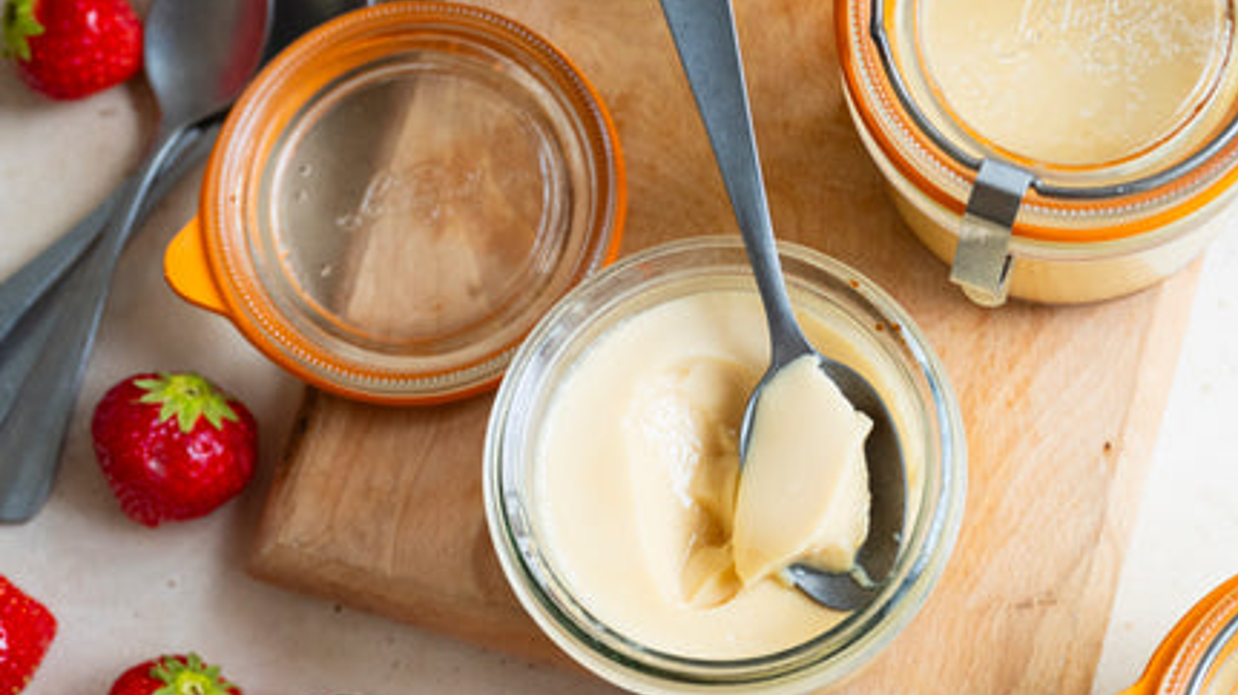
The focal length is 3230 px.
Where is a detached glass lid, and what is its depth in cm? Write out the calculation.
Position in the image: (403, 202)
Edge pixels: (196, 300), (593, 99)
Span in pixels = sqrt((593 - 196)^2 + (300 - 99)^2) = 445 px
Actual span: about 9.5 cm
Depth = focal length * actual span / span in pixels = 3230 * 9.5 / 445 = 69.0 cm
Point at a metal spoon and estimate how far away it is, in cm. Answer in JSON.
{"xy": [742, 182], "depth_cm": 64.4}
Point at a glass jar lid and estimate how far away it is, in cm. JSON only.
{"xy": [1067, 15], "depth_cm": 63.7}
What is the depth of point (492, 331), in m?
0.68
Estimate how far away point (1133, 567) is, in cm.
68.9
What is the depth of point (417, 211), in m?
0.69
